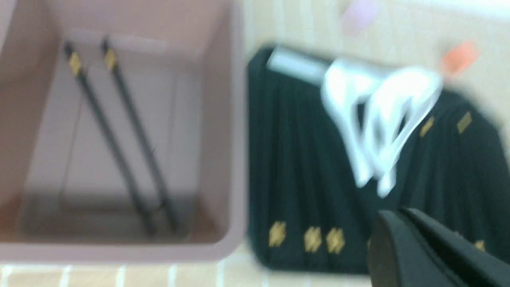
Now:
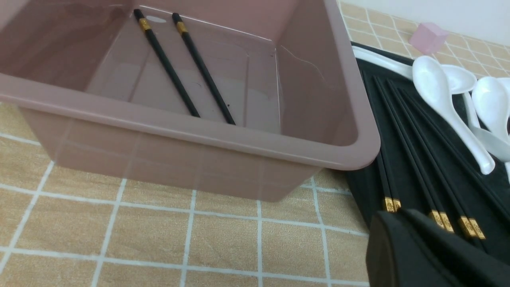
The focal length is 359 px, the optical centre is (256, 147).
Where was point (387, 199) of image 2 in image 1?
[276, 225]
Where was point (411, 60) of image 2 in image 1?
[330, 60]
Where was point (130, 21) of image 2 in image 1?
[62, 59]
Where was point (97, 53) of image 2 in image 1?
[38, 118]
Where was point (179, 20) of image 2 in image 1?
[109, 47]
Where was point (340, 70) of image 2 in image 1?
[232, 152]
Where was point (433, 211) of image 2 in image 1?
[311, 229]
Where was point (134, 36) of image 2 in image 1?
[69, 79]
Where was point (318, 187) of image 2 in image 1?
hidden
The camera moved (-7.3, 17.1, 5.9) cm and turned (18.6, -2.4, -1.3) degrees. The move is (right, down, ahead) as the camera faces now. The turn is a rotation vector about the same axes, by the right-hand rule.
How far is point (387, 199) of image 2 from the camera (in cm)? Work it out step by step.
Match in image 1: (276, 225)
Lens distortion: small
Without the rotation = (276, 225) rotated by (-18.6, 2.4, 1.3) degrees = (292, 363)
Disparity in y = 363 − 199 = 164 px
Pixels from centre = 363 − 147 = 216 px
Depth = (focal length × move down − pixels from centre × move ahead) / disparity = (359 × 17.1 − 216 × 5.9) / 164 = (6138.9 − 1274.4) / 164 = 4864.5 / 164 = 29.7 cm
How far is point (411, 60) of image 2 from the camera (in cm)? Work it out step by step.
Match in image 1: (330, 60)
Lens distortion: small
Without the rotation = (330, 60) rotated by (-18.6, 2.4, 1.3) degrees = (345, 180)
Disparity in y = 180 − 60 = 120 px
Pixels from centre = 180 − 147 = 33 px
Depth = (focal length × move down − pixels from centre × move ahead) / disparity = (359 × 17.1 − 33 × 5.9) / 120 = (6138.9 − 194.7) / 120 = 5944.2 / 120 = 49.5 cm
